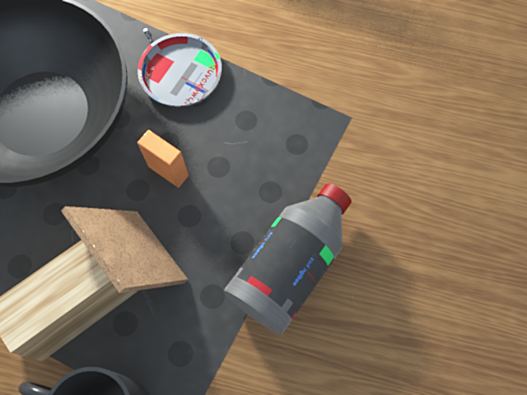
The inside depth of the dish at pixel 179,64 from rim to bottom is 1.0 centimetres.
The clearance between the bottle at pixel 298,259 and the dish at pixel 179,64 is 15.2 centimetres.
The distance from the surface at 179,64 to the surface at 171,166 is 14.8 centimetres.
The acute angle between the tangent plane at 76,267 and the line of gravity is 90°.
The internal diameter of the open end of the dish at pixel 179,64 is 8.0 centimetres.
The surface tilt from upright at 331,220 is 47°.
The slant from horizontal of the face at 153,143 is 0°.
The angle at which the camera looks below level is 70°.
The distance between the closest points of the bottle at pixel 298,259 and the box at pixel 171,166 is 10.5 centimetres.
